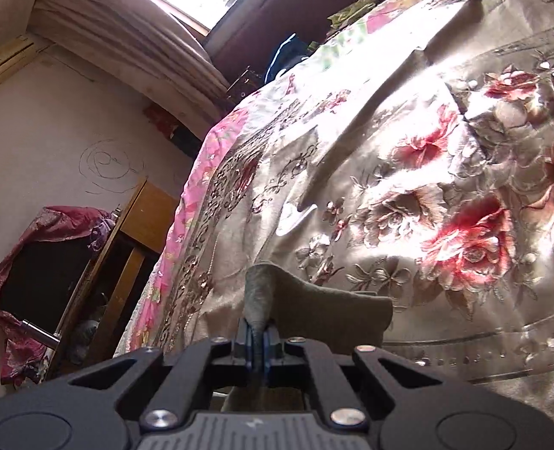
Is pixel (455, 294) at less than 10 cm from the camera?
nope

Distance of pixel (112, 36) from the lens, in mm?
1869 mm

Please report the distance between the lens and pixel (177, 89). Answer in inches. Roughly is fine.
83 in

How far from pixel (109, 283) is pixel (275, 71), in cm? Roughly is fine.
141 cm

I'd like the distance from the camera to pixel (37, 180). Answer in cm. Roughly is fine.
154 cm

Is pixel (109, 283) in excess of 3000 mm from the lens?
nope

